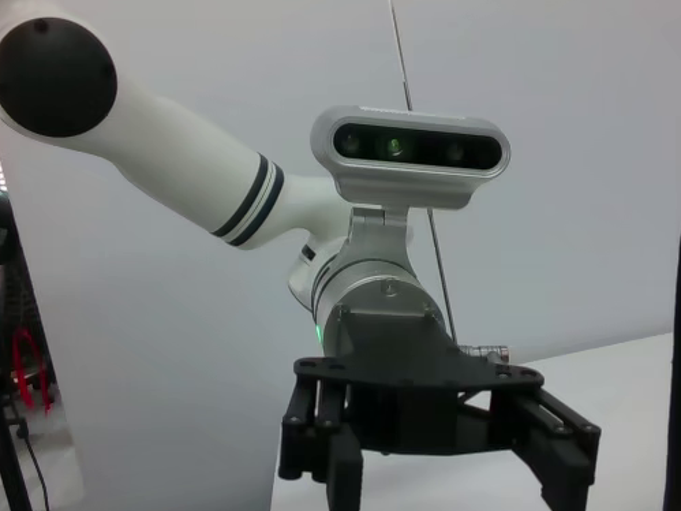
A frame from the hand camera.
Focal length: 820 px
How far from the camera would you say the surface at (x=393, y=63) is?
1) 820 mm 2) 3423 mm 3) 1676 mm
Answer:
1) 820 mm
distance from camera to the surface at (x=618, y=267)?
1) 167 mm 2) 493 mm 3) 846 mm 4) 287 mm
Answer:
3) 846 mm
Find the depth of the surface at (x=249, y=403).
1) 584 mm 2) 851 mm
Answer:
2) 851 mm
What's the spatial distance between the surface at (x=10, y=220) and the surface at (x=123, y=317)?
1) 1618 mm 2) 3291 mm 3) 796 mm 4) 6692 mm
Answer:
3) 796 mm
Distance between the surface at (x=618, y=267) and the surface at (x=393, y=63) please
1) 176 mm 2) 100 mm 3) 57 mm 4) 311 mm
Answer:
4) 311 mm
distance from camera to the surface at (x=179, y=503)?
1) 264 mm 2) 581 mm 3) 392 mm 4) 861 mm
Answer:
4) 861 mm
From the camera, how far is the surface at (x=10, y=220)?
1) 1530 mm 2) 3192 mm 3) 6662 mm
Answer:
1) 1530 mm
